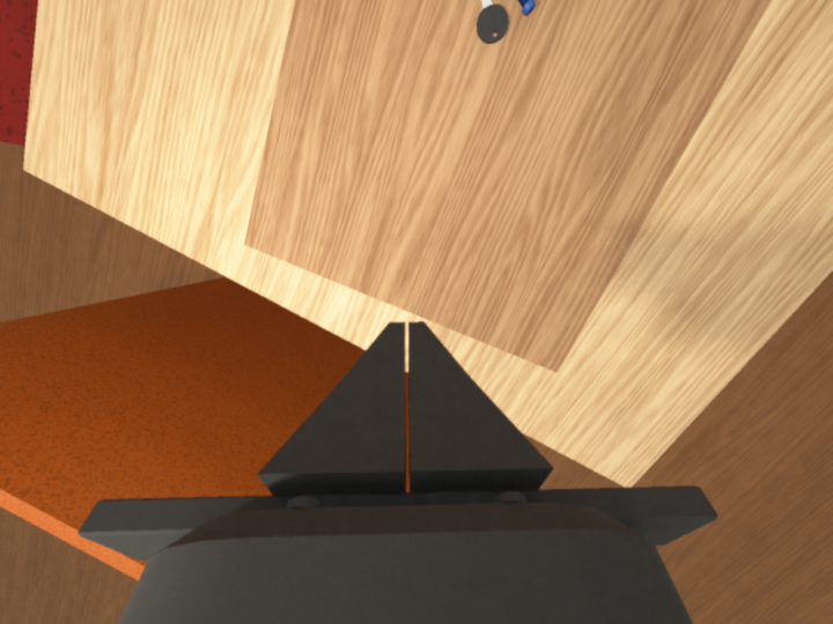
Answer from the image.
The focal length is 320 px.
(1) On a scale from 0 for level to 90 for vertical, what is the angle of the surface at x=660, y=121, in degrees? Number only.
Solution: 0
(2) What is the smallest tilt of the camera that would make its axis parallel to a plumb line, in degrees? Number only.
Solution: 17
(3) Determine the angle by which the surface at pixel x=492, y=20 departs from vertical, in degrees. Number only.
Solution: 90
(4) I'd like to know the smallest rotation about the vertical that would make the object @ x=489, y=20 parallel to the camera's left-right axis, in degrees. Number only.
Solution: 64
